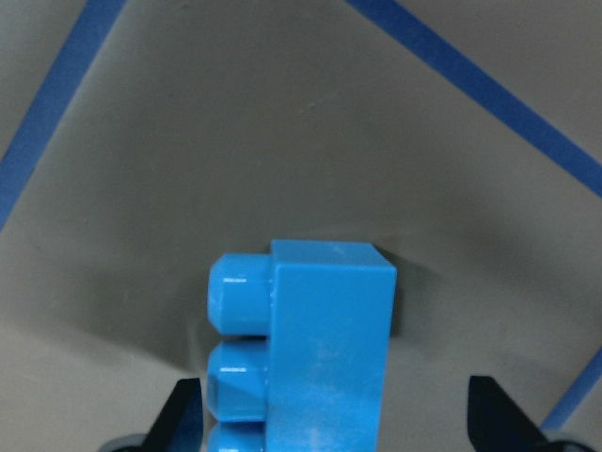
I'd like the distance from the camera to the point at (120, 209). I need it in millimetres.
About 152 millimetres from the camera.
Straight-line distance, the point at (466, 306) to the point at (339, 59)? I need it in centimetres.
10.8 centimetres
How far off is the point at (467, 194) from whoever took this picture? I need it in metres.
0.167 metres from the camera.
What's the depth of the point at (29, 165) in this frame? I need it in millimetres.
Around 146 millimetres.
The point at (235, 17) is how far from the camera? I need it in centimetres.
The camera is 14.4 centimetres from the point at (235, 17).
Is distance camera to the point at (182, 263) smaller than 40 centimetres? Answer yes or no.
Yes.
